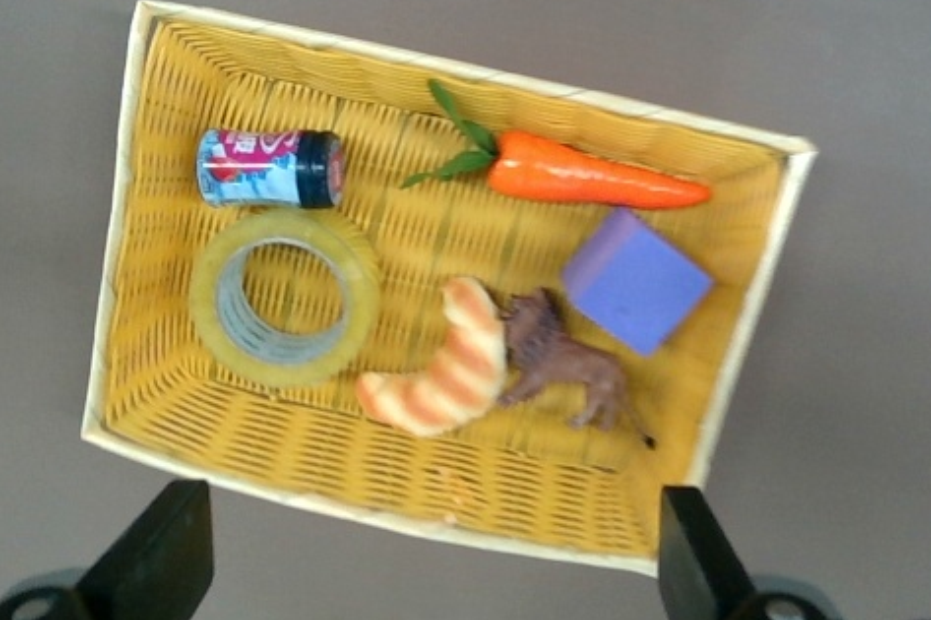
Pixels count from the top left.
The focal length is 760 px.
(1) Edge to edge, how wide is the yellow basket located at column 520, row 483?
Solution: 15.1 inches, roughly.
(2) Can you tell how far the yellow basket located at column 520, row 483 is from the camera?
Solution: I'd estimate 20.4 inches.
